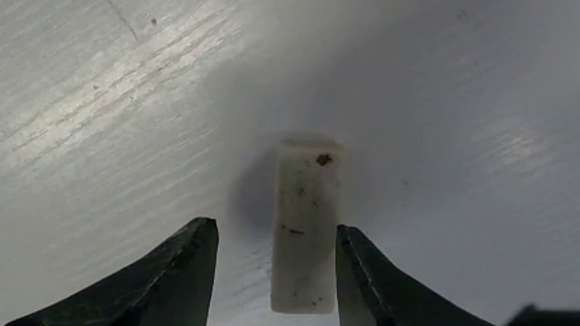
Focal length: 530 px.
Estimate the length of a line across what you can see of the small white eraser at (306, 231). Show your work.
Physical span ≈ 5.5 cm
Endpoints: (303, 312), (310, 141)
Apparent span = √((310 − 303)² + (312 − 141)²) = 171 px
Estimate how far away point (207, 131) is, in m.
0.160
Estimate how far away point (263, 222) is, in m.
0.168
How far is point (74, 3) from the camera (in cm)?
14.9
